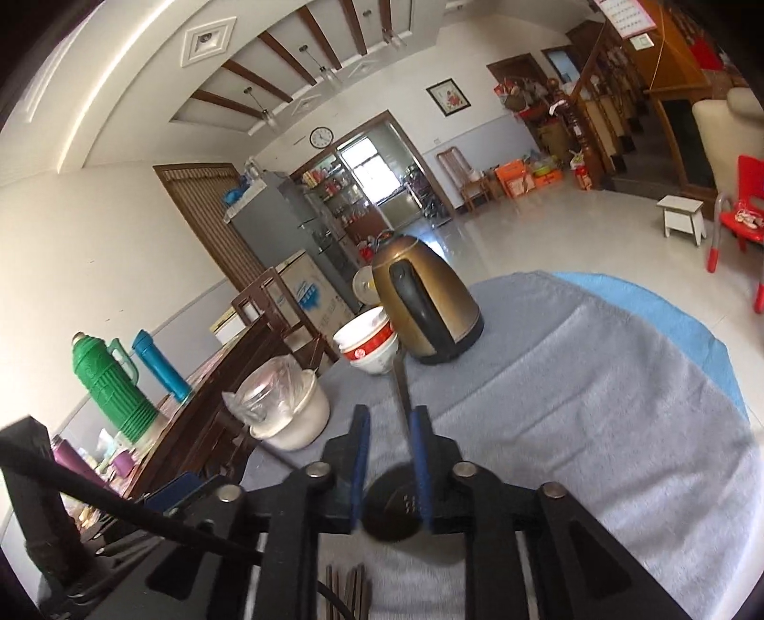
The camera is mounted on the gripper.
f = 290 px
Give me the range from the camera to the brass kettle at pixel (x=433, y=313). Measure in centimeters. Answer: About 39.9 cm from the camera.
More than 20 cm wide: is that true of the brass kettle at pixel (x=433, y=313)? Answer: no
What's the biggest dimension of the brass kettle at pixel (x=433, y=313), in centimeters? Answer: It comes to about 21.6 cm.
